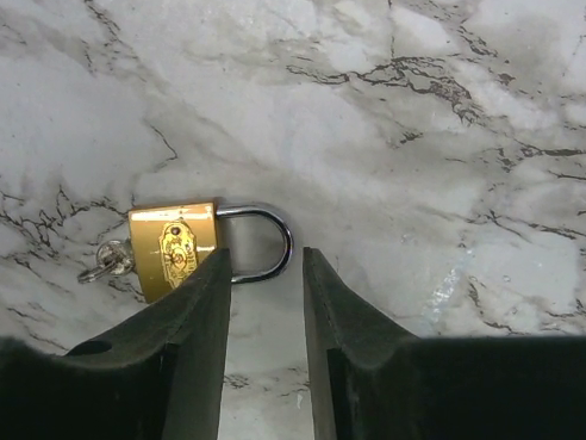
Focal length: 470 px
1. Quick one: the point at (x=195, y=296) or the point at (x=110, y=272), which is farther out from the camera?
point at (x=110, y=272)
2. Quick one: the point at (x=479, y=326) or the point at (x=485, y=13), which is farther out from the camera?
point at (x=479, y=326)
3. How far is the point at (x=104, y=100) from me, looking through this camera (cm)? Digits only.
16.4
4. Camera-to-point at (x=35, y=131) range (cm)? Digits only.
16.9
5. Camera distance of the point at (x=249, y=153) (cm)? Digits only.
16.6
